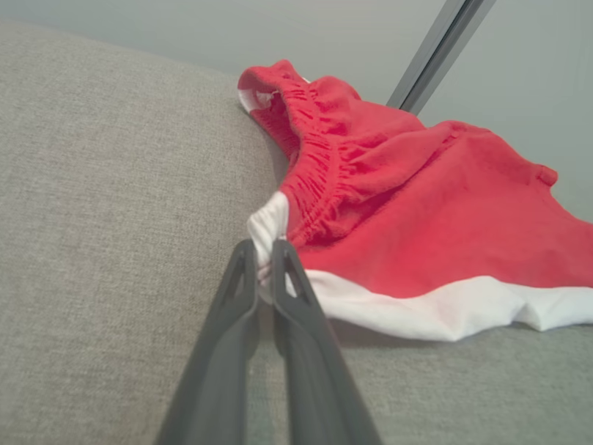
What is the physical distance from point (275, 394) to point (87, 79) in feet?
0.69

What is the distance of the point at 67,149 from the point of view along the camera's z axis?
0.533ft

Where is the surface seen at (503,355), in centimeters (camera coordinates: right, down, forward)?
(9.0, 5.8, 16.7)

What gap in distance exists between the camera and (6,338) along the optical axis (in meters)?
0.10

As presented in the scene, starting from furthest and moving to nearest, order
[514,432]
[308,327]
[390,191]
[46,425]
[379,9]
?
[379,9]
[390,191]
[514,432]
[46,425]
[308,327]

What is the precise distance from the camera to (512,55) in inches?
22.70

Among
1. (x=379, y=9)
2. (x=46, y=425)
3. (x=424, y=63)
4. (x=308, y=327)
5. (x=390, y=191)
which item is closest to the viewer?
(x=308, y=327)

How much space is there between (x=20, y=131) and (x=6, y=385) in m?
0.12

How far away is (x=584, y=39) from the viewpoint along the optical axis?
55.9 centimetres

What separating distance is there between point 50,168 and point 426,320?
172mm

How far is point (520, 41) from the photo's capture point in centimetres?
56.1

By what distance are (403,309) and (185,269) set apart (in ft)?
0.28

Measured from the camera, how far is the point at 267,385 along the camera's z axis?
12.2cm

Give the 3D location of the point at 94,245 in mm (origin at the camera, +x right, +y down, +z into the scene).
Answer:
(-77, 9, 134)

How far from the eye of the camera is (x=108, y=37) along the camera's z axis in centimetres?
47.2

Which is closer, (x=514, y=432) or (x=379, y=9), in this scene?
(x=514, y=432)

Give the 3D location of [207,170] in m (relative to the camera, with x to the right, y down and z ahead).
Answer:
(-0.046, -0.026, 0.184)

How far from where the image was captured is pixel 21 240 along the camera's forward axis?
125mm

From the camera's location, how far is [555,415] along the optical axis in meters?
0.16

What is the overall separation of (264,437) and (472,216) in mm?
164

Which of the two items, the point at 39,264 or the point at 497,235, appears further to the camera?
the point at 497,235

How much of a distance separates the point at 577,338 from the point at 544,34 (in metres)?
0.55

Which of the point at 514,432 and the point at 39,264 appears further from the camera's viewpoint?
the point at 514,432
